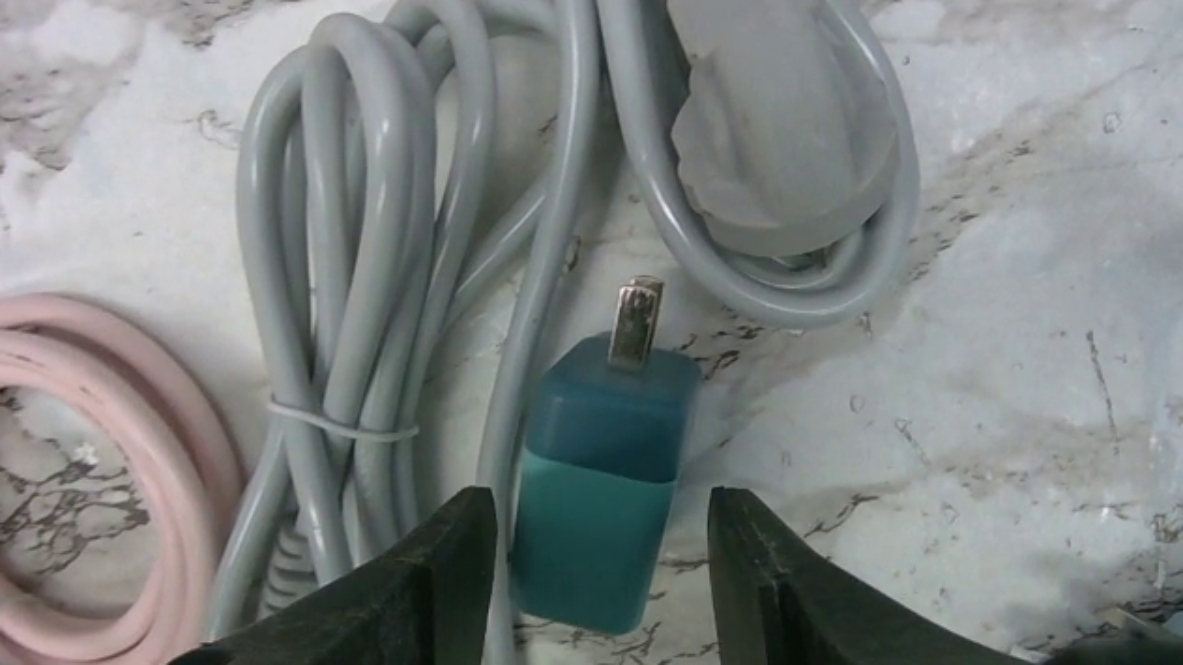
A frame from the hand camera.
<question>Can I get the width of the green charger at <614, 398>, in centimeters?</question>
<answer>2.6 cm.</answer>
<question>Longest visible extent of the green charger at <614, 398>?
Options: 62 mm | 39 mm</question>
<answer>62 mm</answer>
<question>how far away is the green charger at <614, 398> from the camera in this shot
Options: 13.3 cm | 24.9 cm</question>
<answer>13.3 cm</answer>
